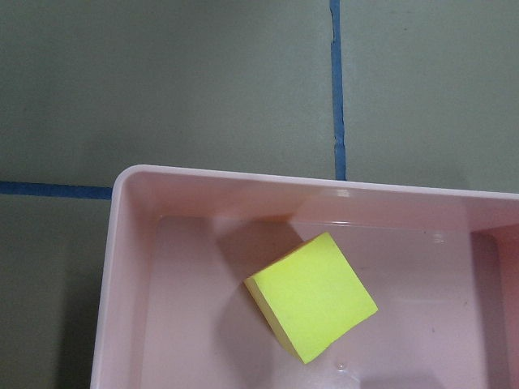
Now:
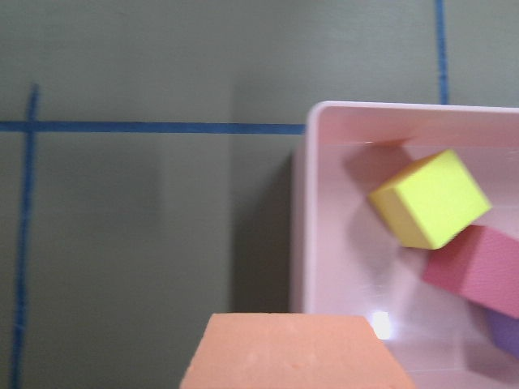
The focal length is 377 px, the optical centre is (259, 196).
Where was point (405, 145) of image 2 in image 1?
[291, 221]
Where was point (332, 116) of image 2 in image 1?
[163, 186]
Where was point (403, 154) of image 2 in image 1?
[291, 232]
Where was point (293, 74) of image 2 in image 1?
[162, 134]
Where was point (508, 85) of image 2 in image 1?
[418, 156]
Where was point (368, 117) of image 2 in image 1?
[212, 190]
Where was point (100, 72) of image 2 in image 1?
out of view
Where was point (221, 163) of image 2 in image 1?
[59, 235]
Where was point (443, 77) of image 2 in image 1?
[340, 145]
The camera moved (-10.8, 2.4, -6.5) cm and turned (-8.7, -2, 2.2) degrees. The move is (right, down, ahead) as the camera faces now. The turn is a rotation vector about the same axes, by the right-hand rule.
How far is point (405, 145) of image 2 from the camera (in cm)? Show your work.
Match in image 1: (291, 221)
Lens distortion: small
Corrected for the turn = (291, 221) rotated by (8.7, 2, -2.2) degrees = (304, 162)
Parallax in x = 304 - 405 = -101 px
Pixels from centre = 304 - 259 = 45 px
Depth = (focal length * move right - pixels from centre * move ahead) / parallax = (377 * (-10.8) - 45 * (-6.5)) / (-101) = (-4071.6 - (-292.5)) / (-101) = -3779.1 / (-101) = 37.4 cm
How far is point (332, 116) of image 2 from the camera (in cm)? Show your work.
Match in image 1: (163, 186)
Lens distortion: small
Corrected for the turn = (163, 186) rotated by (8.7, 2, -2.2) degrees = (174, 132)
Parallax in x = 174 - 332 = -158 px
Pixels from centre = 174 - 259 = -85 px
Depth = (focal length * move right - pixels from centre * move ahead) / parallax = (377 * (-10.8) - (-85) * (-6.5)) / (-158) = (-4071.6 - 552.5) / (-158) = -4624.1 / (-158) = 29.3 cm
